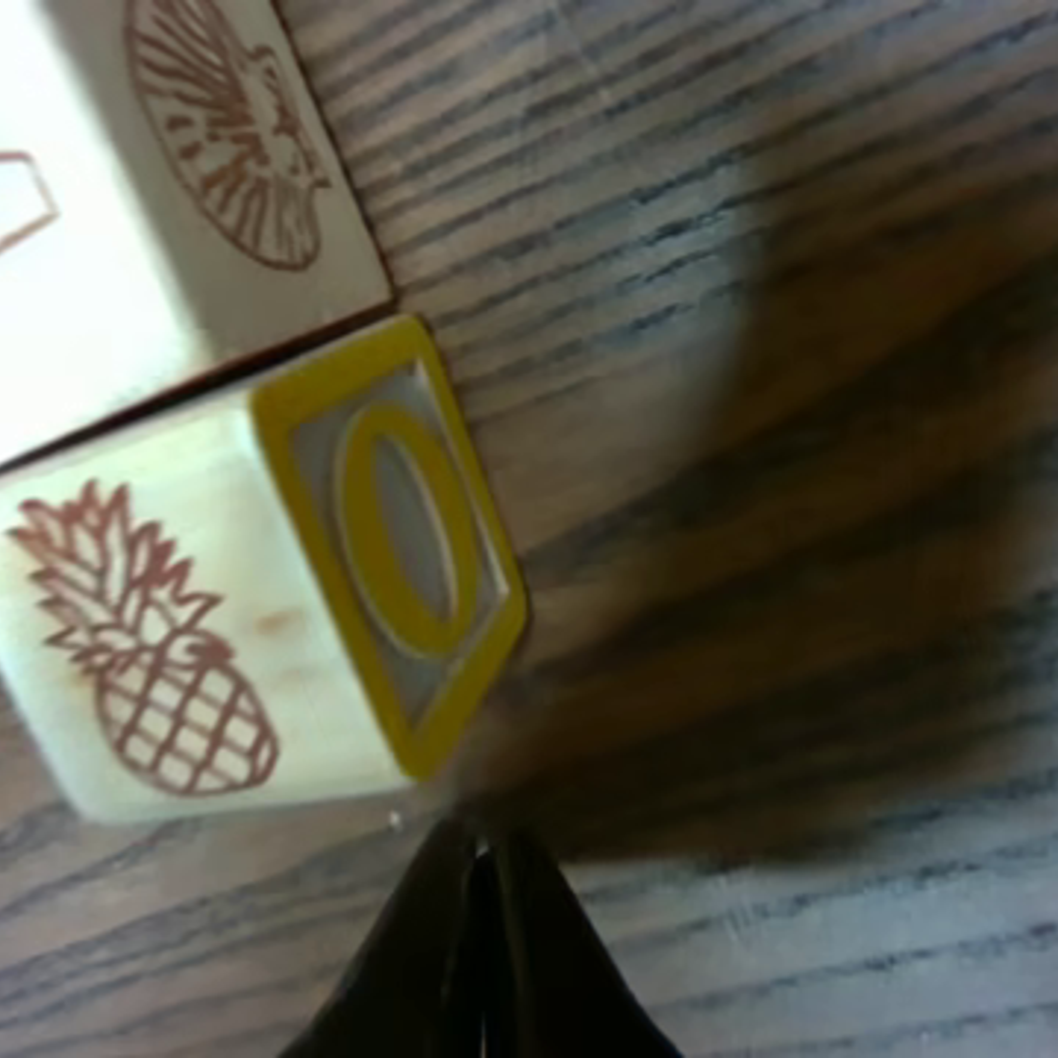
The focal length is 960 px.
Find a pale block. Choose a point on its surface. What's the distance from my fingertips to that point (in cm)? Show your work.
Where the fingertips would meet: at (477, 875), depth: about 9.5 cm
Pale block: at (236, 577), depth: about 6.3 cm
Forward = object depth - fingertip depth = 6.3 - 9.5 = -3.2 cm
Right of the fingertips: about -1.6 cm
Down from the fingertips: about -3.1 cm
Total distance = sqrt(forward^2 + right^2 + down^2) = sqrt((-3.2)^2 + (-1.6)^2 + (-3.1)^2) = 4.7 cm
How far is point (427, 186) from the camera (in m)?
0.081
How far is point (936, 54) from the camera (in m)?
0.066
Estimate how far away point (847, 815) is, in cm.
8.9
